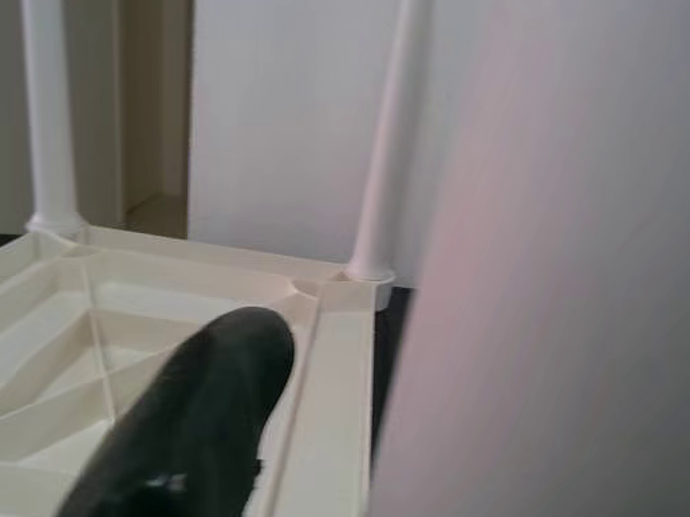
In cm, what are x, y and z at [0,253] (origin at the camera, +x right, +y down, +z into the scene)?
(-28.2, -0.4, 45.2)

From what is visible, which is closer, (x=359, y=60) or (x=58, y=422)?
(x=58, y=422)

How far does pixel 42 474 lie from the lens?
0.863 feet

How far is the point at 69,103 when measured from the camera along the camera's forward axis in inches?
18.91

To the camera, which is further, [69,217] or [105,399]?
[69,217]

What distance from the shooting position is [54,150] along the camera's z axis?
48.3 centimetres

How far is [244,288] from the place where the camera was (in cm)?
48.3

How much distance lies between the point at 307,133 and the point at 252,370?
453 millimetres

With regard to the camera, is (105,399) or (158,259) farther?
(158,259)

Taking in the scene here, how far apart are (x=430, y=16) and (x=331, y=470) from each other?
1.131 ft

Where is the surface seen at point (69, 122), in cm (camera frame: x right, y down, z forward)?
(-24.4, -12.0, 48.9)

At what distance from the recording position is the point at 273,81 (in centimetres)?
50.8

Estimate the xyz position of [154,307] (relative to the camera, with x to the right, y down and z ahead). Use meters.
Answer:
(-0.156, 0.040, 0.449)

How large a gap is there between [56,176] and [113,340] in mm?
185

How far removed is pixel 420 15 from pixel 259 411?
0.405 metres

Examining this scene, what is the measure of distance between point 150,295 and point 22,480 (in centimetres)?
21.4

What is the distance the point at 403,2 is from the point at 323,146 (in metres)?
0.148

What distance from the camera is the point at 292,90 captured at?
0.506 meters

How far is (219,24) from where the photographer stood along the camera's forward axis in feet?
1.657

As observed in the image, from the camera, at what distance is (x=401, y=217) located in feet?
1.566

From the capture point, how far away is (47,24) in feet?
1.413
